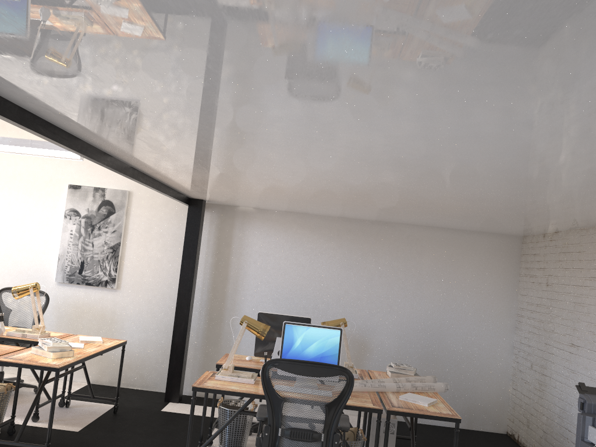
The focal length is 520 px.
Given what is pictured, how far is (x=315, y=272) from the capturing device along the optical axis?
241 inches

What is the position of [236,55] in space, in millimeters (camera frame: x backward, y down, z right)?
(-1558, -531, -185)

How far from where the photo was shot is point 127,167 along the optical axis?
3.90 m

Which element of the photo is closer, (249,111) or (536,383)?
(249,111)

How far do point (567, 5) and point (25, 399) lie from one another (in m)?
5.78

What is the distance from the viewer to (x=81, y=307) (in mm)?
6181

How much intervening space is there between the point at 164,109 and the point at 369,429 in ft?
10.0

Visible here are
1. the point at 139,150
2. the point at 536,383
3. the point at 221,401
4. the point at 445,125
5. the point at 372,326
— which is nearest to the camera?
the point at 445,125

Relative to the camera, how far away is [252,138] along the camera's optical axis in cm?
260

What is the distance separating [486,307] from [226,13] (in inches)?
216

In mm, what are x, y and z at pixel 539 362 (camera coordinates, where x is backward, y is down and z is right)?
(-5283, 1339, 2470)

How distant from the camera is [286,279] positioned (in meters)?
6.12

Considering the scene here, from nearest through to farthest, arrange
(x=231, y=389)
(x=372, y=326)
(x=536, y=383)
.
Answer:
(x=231, y=389), (x=536, y=383), (x=372, y=326)

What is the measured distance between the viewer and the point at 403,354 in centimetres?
602

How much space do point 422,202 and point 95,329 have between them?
420 cm

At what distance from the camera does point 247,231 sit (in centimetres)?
617

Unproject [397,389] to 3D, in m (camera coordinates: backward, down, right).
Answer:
(-4.17, 1.27, 0.80)

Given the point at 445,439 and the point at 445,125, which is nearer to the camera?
the point at 445,125

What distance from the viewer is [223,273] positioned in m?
6.15

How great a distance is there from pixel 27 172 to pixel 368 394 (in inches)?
194

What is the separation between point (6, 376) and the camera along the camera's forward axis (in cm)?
600

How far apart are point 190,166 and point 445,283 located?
360cm

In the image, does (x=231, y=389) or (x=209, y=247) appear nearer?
(x=231, y=389)
